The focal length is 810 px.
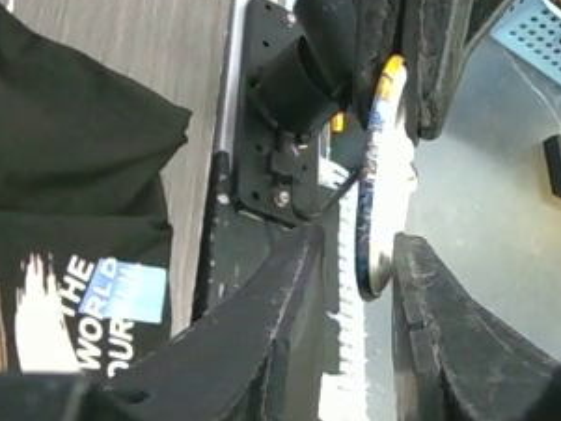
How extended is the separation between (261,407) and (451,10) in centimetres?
9.2

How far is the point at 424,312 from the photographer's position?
9.9 cm

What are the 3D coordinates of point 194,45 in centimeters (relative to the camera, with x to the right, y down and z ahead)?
(-6.2, -12.4, 60.4)

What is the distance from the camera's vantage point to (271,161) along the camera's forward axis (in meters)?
0.586

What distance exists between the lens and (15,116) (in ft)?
1.502

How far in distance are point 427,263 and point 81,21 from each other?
47.5 cm

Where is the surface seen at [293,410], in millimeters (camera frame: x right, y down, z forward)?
(2, 21, 86)

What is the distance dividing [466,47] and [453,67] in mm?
14

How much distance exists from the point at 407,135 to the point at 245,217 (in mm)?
424

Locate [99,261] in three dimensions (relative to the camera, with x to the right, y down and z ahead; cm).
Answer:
(-9.8, 2.7, 46.1)

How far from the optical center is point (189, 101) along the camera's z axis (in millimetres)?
578

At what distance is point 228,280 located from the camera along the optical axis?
53.6 centimetres

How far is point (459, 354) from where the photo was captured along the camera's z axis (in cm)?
8.5

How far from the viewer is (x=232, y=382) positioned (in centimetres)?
7.8

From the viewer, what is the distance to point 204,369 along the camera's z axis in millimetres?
84

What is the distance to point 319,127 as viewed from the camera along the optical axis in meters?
0.611
